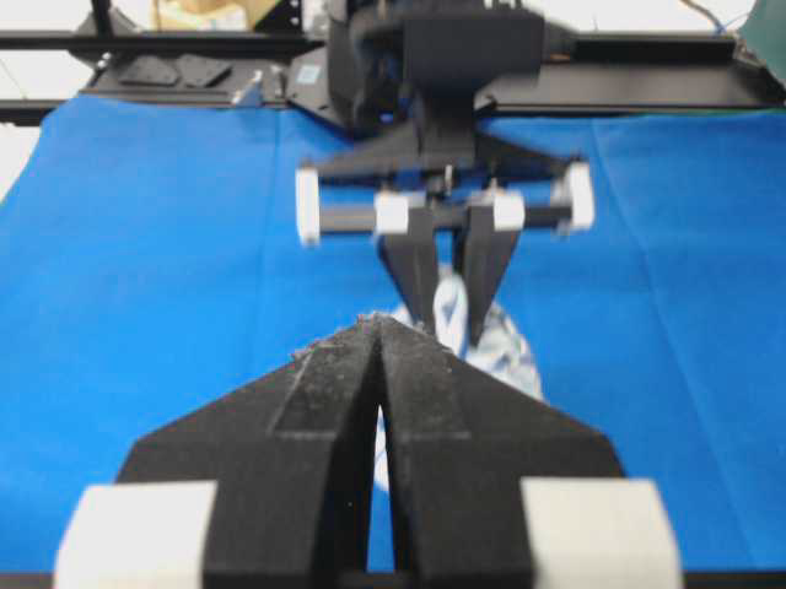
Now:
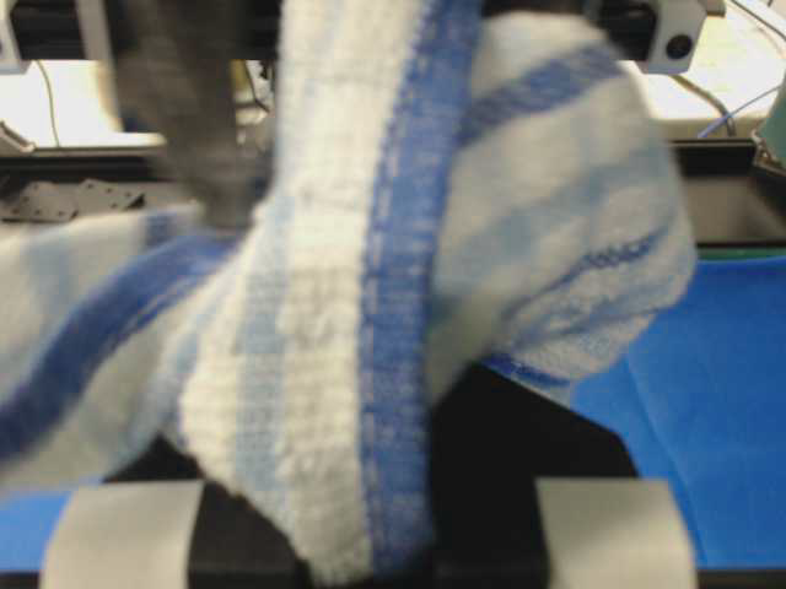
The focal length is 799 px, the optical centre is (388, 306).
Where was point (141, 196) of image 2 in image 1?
[229, 69]
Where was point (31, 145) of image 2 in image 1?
[139, 27]
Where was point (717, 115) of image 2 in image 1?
[713, 27]
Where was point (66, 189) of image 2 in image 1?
[170, 61]
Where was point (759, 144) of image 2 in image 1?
[738, 40]
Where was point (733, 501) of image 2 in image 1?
[679, 262]
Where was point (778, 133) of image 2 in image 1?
[755, 29]
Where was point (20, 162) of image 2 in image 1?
[131, 41]
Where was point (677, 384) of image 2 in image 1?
[647, 194]
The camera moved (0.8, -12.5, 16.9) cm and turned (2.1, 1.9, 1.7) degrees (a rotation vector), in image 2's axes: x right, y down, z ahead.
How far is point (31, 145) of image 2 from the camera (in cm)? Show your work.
In image 1: (139, 27)
Lens distortion: small
Without the rotation = (139, 27) rotated by (-2.1, -1.9, -1.7) degrees = (105, 64)
Parallax in y = 64 - 145 = -81 px
Pixels from centre = 64 - 306 = -242 px
Depth = (focal length * move down - pixels from centre * move ahead) / parallax = (799 * (-12.5) - (-242) * 16.9) / (-81) = (-9987.5 - (-4089.8)) / (-81) = -5897.7 / (-81) = 72.8 cm
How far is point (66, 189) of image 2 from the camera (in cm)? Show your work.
In image 1: (170, 61)
Lens distortion: small
Without the rotation = (170, 61) rotated by (-2.1, -1.9, -1.7) degrees = (137, 97)
Parallax in y = 97 - 189 = -92 px
Pixels from centre = 97 - 306 = -209 px
Depth = (focal length * move down - pixels from centre * move ahead) / parallax = (799 * (-12.5) - (-209) * 16.9) / (-92) = (-9987.5 - (-3532.1)) / (-92) = -6455.4 / (-92) = 70.2 cm
